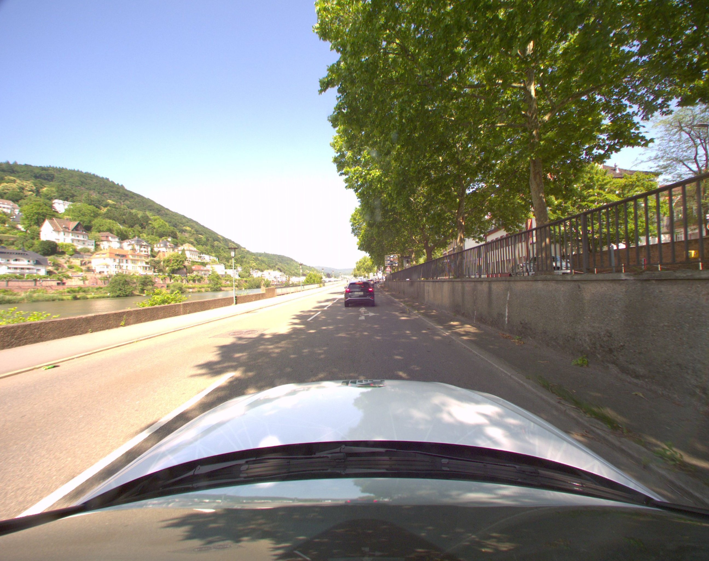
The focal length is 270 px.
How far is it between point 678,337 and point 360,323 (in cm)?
730

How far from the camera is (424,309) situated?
12.2 m

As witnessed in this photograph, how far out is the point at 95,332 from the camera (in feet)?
31.2

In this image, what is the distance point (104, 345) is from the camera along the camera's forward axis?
7172mm

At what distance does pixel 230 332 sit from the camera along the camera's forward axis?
28.5 ft

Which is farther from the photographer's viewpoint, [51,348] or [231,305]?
[231,305]

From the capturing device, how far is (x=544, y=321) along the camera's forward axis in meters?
5.08

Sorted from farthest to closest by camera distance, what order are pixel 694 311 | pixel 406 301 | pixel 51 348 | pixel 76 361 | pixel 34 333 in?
pixel 406 301 > pixel 34 333 > pixel 51 348 > pixel 76 361 > pixel 694 311

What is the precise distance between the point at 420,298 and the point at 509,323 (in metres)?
10.3

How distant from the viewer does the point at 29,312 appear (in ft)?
29.3

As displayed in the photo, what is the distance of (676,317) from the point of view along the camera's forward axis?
2946 millimetres

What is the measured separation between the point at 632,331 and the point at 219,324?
38.3ft

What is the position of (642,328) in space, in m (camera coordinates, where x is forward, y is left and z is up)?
(3.29, -3.51, -0.61)

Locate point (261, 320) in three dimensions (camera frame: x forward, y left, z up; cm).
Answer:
(1091, 404, -170)

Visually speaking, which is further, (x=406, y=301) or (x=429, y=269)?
(x=406, y=301)

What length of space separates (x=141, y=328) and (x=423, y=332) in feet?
34.2

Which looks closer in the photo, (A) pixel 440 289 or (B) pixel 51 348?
(B) pixel 51 348

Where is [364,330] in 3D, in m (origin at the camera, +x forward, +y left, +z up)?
(7.88, -0.14, -1.52)

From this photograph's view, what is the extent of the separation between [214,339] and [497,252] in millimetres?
8187

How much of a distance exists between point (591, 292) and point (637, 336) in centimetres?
85

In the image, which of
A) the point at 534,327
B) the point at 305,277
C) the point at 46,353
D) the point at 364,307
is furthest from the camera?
the point at 305,277

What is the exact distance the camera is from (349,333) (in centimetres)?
760

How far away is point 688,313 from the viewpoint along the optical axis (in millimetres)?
2825
